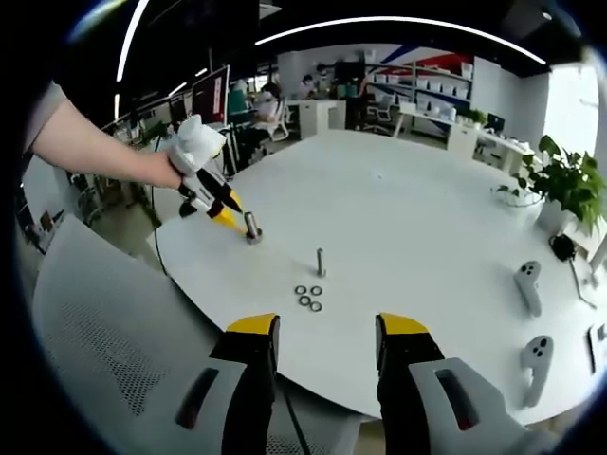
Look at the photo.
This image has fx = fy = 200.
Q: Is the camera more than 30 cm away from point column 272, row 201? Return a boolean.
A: true
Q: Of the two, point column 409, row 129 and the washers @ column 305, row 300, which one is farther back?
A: Of the two, point column 409, row 129 and the washers @ column 305, row 300, the farther is point column 409, row 129.
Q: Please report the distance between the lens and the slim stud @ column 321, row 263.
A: Measured from the camera, the slim stud @ column 321, row 263 is 31.4 cm away.
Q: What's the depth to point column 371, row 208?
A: The distance from the camera to point column 371, row 208 is 48.1 cm.
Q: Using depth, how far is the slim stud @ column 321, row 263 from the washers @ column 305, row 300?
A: The washers @ column 305, row 300 lies at a distance from the slim stud @ column 321, row 263 of about 6.3 cm.
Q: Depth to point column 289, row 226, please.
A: In camera coordinates, point column 289, row 226 has a depth of 44.1 cm.
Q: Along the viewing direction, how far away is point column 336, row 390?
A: From the viewpoint of this photo, point column 336, row 390 is 18.9 cm away.
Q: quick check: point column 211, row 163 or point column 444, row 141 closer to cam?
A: In the depth comparison of point column 211, row 163 and point column 444, row 141, the closer one is point column 211, row 163.
